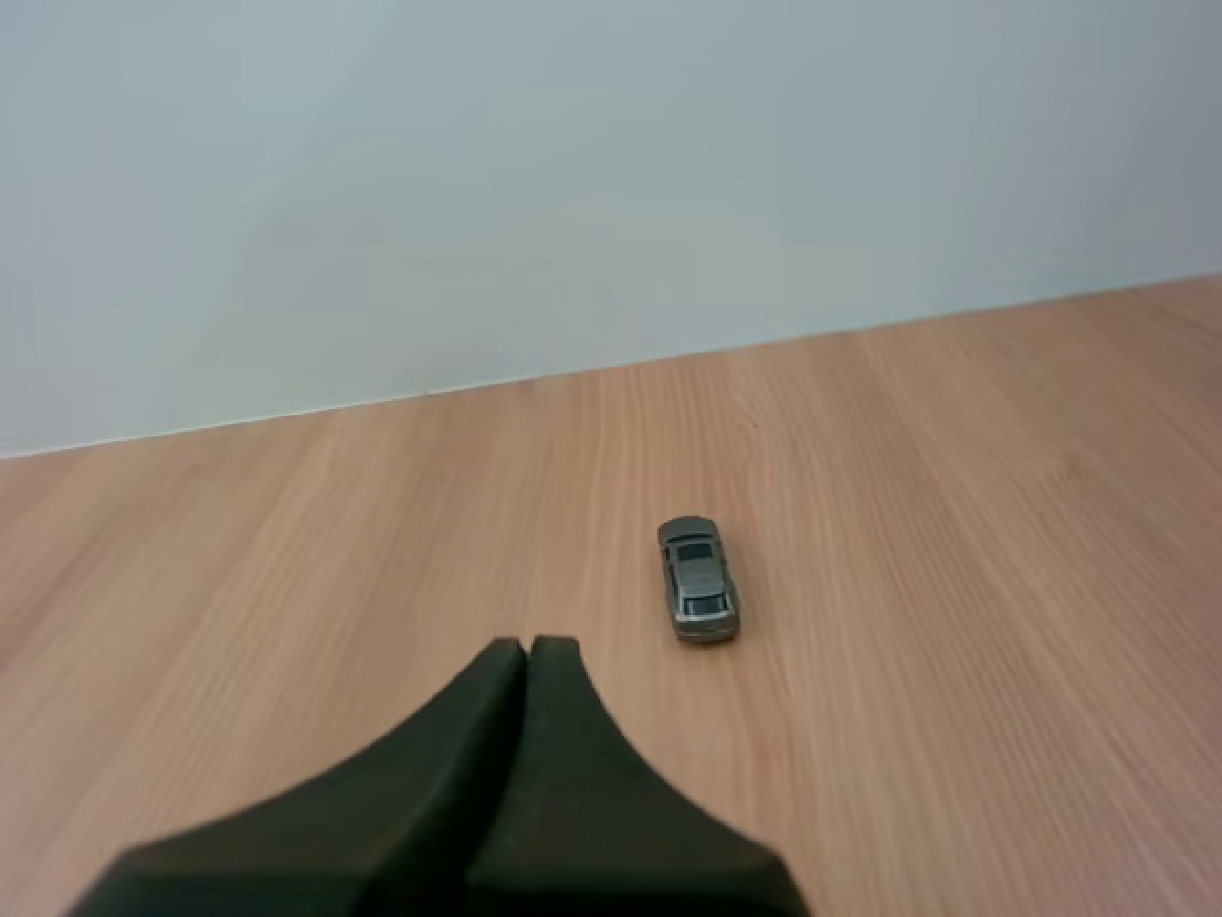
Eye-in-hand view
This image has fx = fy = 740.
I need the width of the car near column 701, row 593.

The car near column 701, row 593: about 2.5 centimeters.

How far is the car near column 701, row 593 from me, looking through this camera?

Around 27.8 centimeters.

